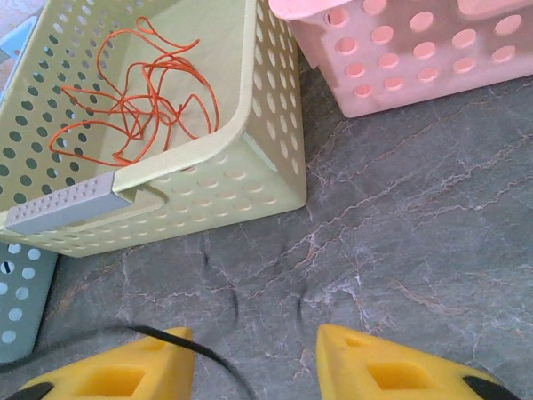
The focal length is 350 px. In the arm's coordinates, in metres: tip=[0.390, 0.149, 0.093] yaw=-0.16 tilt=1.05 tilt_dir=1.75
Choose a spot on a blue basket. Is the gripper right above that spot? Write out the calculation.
Blue basket: pixel (6, 276)
Going straight down, the gripper lands at: (339, 363)
Error right in the image ≈ -0.217 m
Error up in the image ≈ 0.062 m
Image right, in the arm's axes = (cos(yaw), sin(yaw)) = (cos(-0.16), sin(-0.16)) = (0.987, -0.159)
Image up, in the arm's axes = (-sin(yaw), cos(yaw)) = (0.159, 0.987)
Move = error right · image right + error up · image up = -0.217 · (0.987, -0.159) + 0.062 · (0.159, 0.987) = (-0.204, 0.096) m
New position = tip + move = (0.390, 0.149) + (-0.204, 0.096) = (0.186, 0.245) m
Length of the move = √((-0.204)² + 0.096²) = 0.225 m
Lined up (within 0.02 m)? 0.225 ≥ 0.02, so no
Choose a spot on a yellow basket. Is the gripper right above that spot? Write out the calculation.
Yellow basket: pixel (72, 206)
Going straight down, the gripper lands at: (339, 363)
Error right in the image ≈ -0.087 m
Error up in the image ≈ 0.062 m
Image right, in the arm's axes = (cos(yaw), sin(yaw)) = (cos(-0.16), sin(-0.16)) = (0.987, -0.159)
Image up, in the arm's axes = (-sin(yaw), cos(yaw)) = (0.159, 0.987)
Move = error right · image right + error up · image up = -0.087 · (0.987, -0.159) + 0.062 · (0.159, 0.987) = (-0.076, 0.075) m
New position = tip + move = (0.390, 0.149) + (-0.076, 0.075) = (0.314, 0.224) m
Length of the move = √((-0.076)² + 0.075²) = 0.107 m
Lined up (within 0.02 m)? 0.107 ≥ 0.02, so no
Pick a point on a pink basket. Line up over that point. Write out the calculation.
Pink basket: pixel (385, 53)
Going straight down, the gripper lands at: (339, 363)
Error right in the image ≈ 0.050 m
Error up in the image ≈ 0.117 m
Image right, in the arm's axes = (cos(yaw), sin(yaw)) = (cos(-0.16), sin(-0.16)) = (0.987, -0.159)
Image up, in the arm's axes = (-sin(yaw), cos(yaw)) = (0.159, 0.987)
Move = error right · image right + error up · image up = 0.050 · (0.987, -0.159) + 0.117 · (0.159, 0.987) = (0.068, 0.108) m
New position = tip + move = (0.390, 0.149) + (0.068, 0.108) = (0.458, 0.257) m
Length of the move = √(0.068² + 0.108²) = 0.128 m
Already lined up (within 0.02 m)? 0.128 ≥ 0.02, so no
